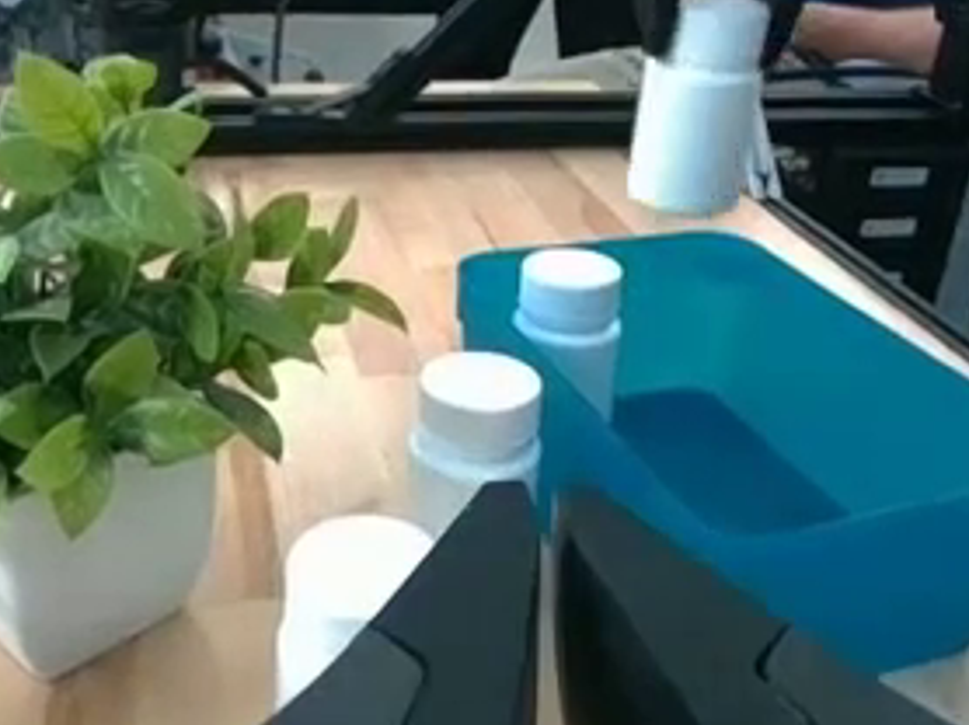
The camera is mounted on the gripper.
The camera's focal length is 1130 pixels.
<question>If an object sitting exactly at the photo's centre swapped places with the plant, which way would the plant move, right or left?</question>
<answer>Right.</answer>
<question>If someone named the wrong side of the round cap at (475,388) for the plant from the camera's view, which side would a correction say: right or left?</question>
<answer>Left.</answer>
